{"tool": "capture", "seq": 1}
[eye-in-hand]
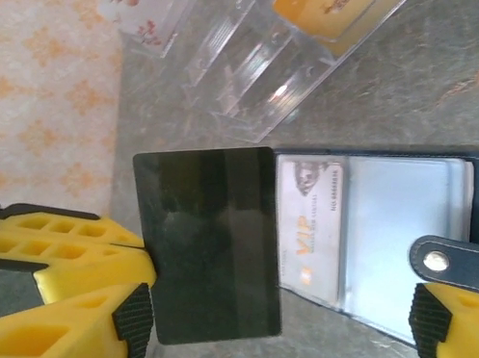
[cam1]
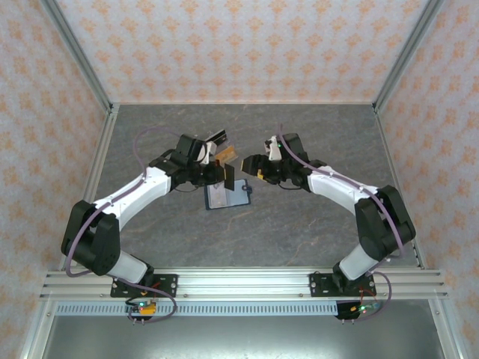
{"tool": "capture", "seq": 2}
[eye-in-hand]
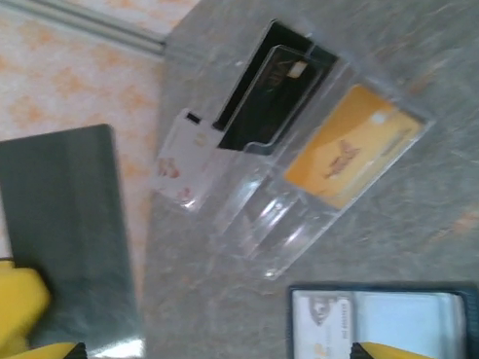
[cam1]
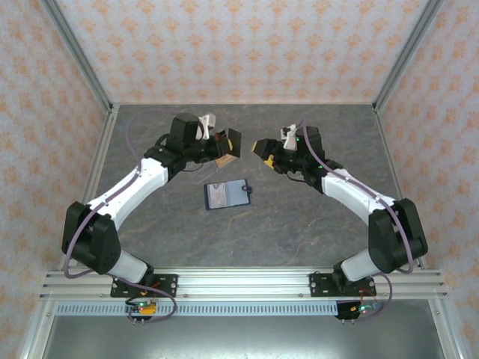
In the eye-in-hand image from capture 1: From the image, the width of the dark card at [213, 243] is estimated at 0.052 m.
